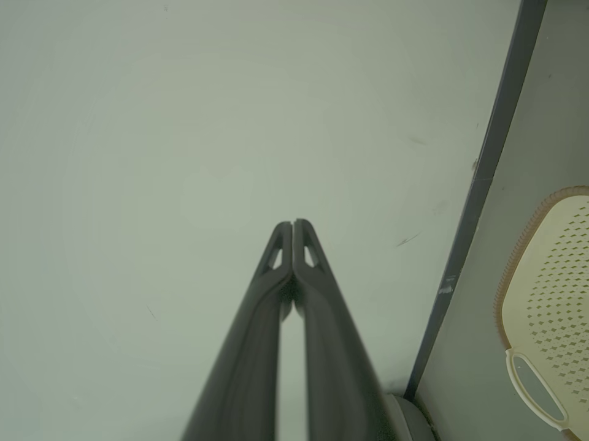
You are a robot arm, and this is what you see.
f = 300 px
From the lens, the surface at (265,220) is about 634 millimeters away.
From the lens, the surface at (422,228) is about 710 millimeters away.
Depth-wise, the surface at (150,204) exceeds the surface at (119,100) by 114 millimeters.
Measured in 3D, the distance from the surface at (150,204) to the surface at (119,100) is 195 millimeters.
The range from the camera to the surface at (375,294) is 836 millimeters.
From the lens, the surface at (86,55) is about 411 millimeters away.
